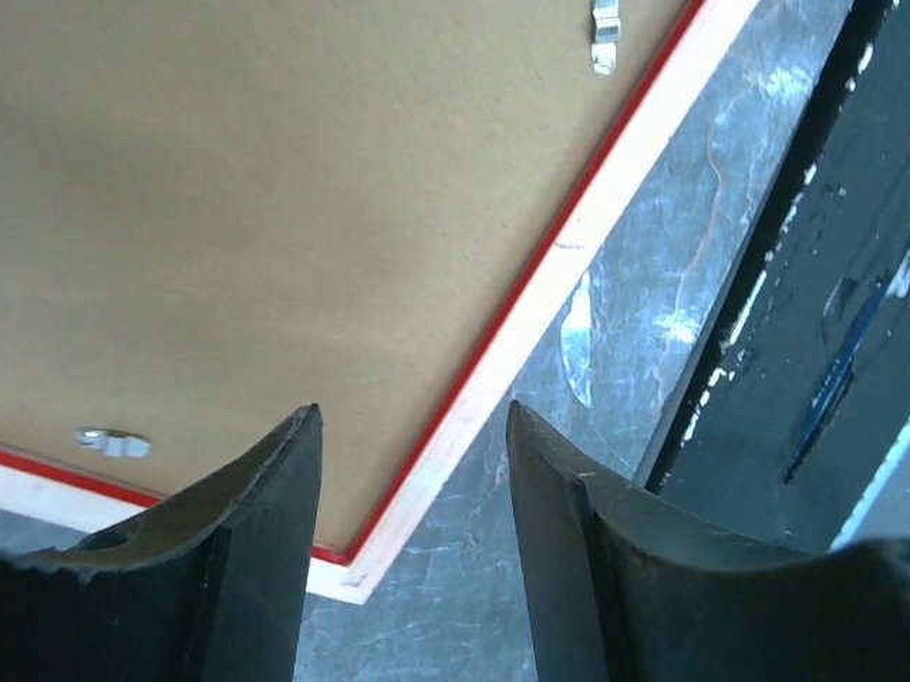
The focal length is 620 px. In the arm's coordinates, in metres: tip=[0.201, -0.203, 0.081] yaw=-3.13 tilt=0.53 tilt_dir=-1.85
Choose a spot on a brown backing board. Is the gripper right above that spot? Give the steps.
Brown backing board: pixel (181, 212)
Going straight down, the gripper lands at: (384, 327)
Offset right in the image ≈ -0.060 m
Offset up in the image ≈ 0.041 m
Image right, in the arm's axes = (cos(yaw), sin(yaw)) = (cos(-3.13), sin(-3.13)) = (-1.000, -0.012)
Image up, in the arm's axes = (-sin(yaw), cos(yaw)) = (0.012, -1.000)
Move = offset right × image right + offset up × image up = -0.060 × (-1.000, -0.012) + 0.041 × (0.012, -1.000) = (0.060, -0.040) m
Goal = tip + move = (0.201, -0.203) + (0.060, -0.040) = (0.261, -0.243) m
Distance to move = √(0.060² + (-0.040)²) = 0.072 m
Lined up (within 0.02 m)? 0.072 ≥ 0.02, so no
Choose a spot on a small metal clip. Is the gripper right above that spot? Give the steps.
Small metal clip: pixel (118, 444)
Going straight down, the gripper lands at: (384, 327)
Offset right in the image ≈ -0.090 m
Offset up in the image ≈ -0.034 m
Image right, in the arm's axes = (cos(yaw), sin(yaw)) = (cos(-3.13), sin(-3.13)) = (-1.000, -0.012)
Image up, in the arm's axes = (-sin(yaw), cos(yaw)) = (0.012, -1.000)
Move = offset right × image right + offset up × image up = -0.090 × (-1.000, -0.012) + (-0.034) × (0.012, -1.000) = (0.090, 0.035) m
Goal = tip + move = (0.201, -0.203) + (0.090, 0.035) = (0.291, -0.168) m
Distance to move = √(0.090² + 0.035²) = 0.097 m
Lined up (within 0.02 m)? 0.097 ≥ 0.02, so no
